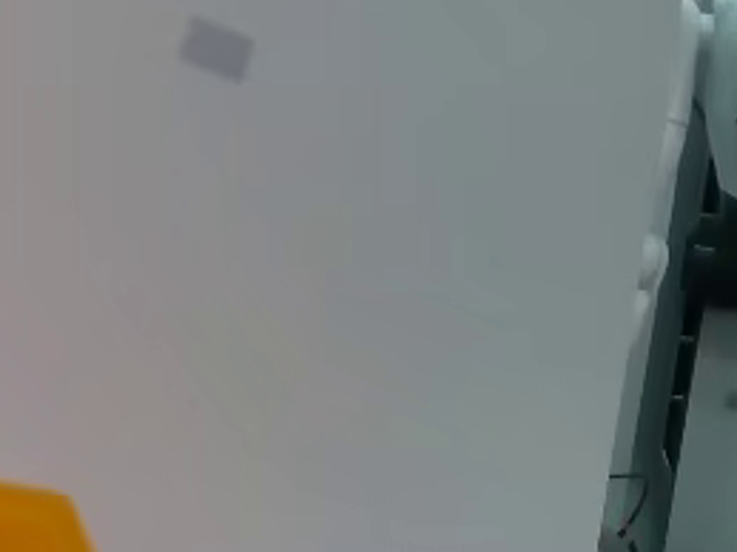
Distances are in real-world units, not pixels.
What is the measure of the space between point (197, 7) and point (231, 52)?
25 millimetres

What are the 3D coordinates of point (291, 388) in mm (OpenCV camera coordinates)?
(-36, 52, 805)

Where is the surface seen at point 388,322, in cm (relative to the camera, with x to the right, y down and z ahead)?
(0.9, 2.1, 79.7)

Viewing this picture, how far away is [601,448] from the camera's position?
791mm

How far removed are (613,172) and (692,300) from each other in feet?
5.715

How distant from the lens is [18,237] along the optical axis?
0.814m

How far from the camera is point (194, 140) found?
2.628 ft

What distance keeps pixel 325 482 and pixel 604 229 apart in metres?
0.175

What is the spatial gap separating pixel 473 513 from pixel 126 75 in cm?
25.4

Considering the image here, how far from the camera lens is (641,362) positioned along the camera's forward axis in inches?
97.29

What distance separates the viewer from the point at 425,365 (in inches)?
31.37

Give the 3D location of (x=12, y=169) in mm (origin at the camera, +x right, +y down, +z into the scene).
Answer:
(-161, -48, 812)

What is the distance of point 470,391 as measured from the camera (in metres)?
0.795

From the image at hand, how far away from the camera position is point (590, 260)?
78.5 centimetres

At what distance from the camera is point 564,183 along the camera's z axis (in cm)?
78.4

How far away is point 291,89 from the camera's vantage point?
794mm

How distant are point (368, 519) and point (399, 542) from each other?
0.018m
